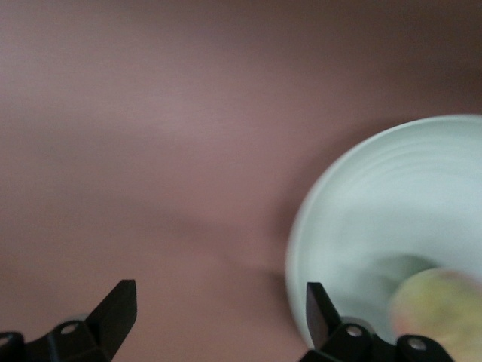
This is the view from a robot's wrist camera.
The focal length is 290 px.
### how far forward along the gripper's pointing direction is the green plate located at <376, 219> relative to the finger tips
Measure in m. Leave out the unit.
0.073

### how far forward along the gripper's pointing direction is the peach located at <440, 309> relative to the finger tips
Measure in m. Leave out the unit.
0.034

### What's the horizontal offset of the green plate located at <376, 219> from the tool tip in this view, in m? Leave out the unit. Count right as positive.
0.120

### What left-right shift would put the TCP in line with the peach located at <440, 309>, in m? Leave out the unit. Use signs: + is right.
0.151

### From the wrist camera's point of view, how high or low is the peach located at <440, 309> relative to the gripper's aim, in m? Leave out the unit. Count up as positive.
-0.034

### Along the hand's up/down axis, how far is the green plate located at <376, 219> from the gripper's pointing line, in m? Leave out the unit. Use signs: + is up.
0.021

